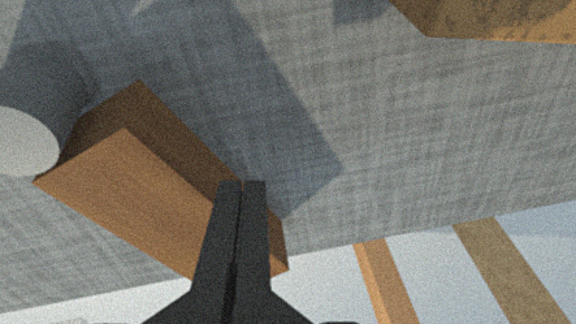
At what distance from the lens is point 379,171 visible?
0.16 meters

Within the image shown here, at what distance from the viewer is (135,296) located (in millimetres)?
1793

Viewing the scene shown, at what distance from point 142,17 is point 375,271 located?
129.5 cm

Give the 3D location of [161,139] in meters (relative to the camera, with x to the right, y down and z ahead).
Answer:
(-0.039, -0.007, 0.111)

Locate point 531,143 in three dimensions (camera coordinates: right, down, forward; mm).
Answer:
(108, -9, 165)

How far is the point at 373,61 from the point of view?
0.405 feet

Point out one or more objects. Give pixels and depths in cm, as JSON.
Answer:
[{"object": "cylinder", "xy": [21, 115], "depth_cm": 8.7}, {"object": "block", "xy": [146, 180], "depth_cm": 11.0}]

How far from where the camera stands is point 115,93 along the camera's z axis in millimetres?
117

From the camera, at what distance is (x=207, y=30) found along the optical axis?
0.11m

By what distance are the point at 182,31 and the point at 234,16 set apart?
0.64 inches

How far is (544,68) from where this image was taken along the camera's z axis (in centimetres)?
13.6

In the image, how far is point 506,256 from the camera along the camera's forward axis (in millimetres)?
1563

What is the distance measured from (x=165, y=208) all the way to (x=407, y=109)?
9.5 centimetres

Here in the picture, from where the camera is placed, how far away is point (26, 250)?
0.537ft
